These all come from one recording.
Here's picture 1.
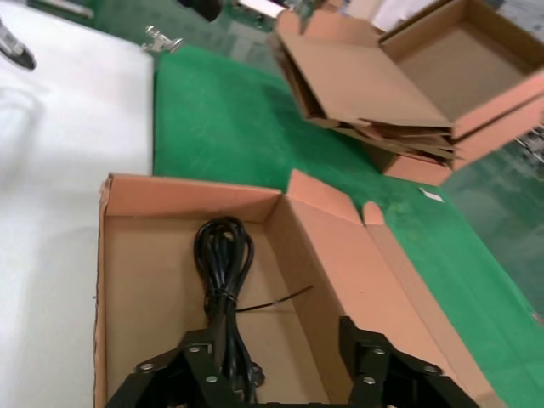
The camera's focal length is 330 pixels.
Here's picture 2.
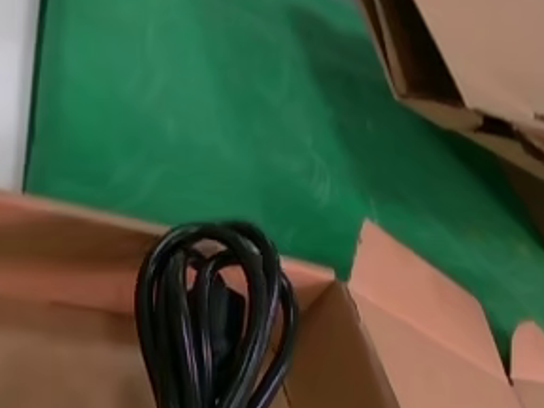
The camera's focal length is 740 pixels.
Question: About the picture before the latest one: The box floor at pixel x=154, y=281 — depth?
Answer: 28.6 cm

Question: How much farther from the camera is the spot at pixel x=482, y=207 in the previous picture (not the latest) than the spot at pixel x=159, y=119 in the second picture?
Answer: 229.7 cm

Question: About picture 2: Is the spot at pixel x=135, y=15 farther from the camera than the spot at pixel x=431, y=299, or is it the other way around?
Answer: The spot at pixel x=135, y=15

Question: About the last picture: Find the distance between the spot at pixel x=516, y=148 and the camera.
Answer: 46.2 cm

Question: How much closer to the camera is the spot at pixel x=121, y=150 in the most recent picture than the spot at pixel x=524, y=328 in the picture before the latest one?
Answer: 8.5 cm

